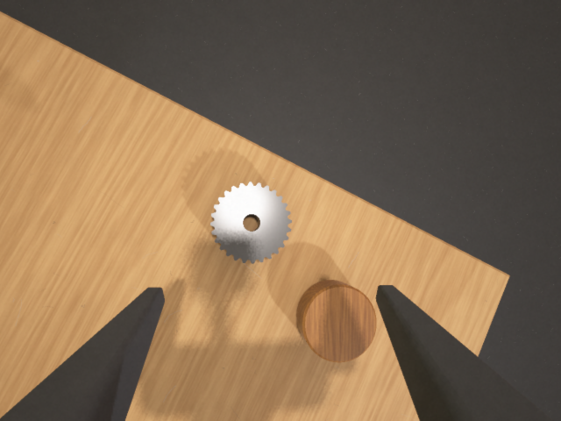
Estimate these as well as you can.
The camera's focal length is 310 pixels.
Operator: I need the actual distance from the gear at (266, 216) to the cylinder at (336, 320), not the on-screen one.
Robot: about 3.2 inches
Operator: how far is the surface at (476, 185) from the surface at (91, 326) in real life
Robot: about 47.1 inches
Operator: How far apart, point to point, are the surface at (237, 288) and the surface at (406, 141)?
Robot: about 39.1 inches
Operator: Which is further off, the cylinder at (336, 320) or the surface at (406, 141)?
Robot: the surface at (406, 141)
